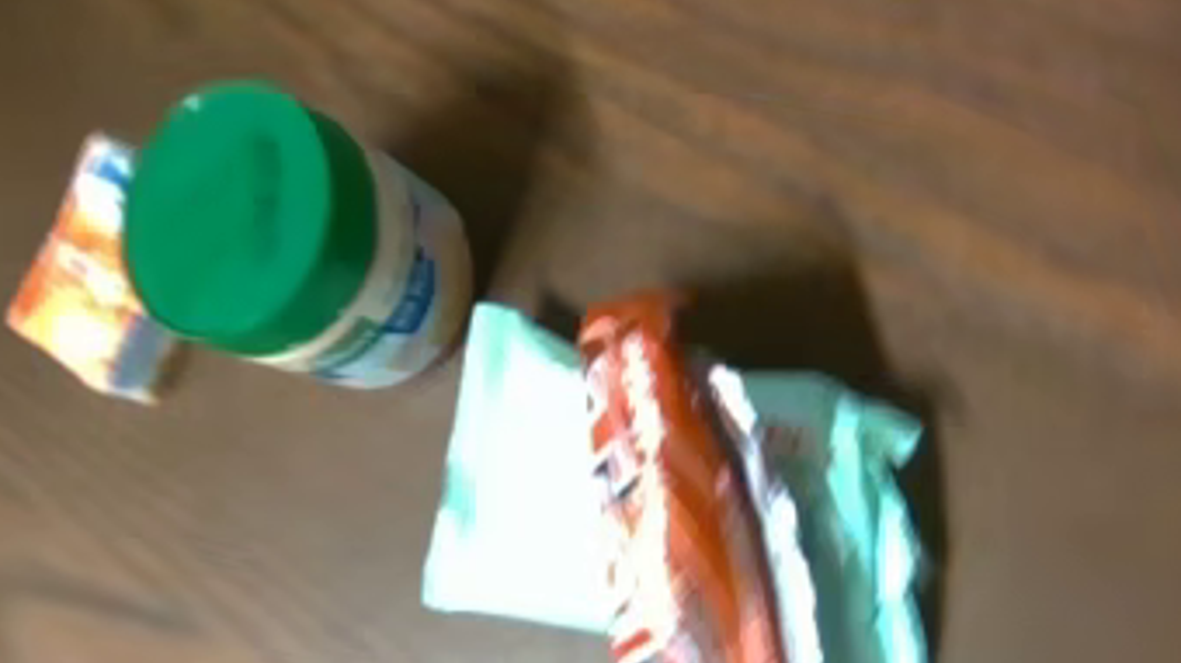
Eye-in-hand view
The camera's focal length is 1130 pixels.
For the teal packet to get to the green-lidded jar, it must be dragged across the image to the left.
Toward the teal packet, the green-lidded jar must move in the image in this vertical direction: down.
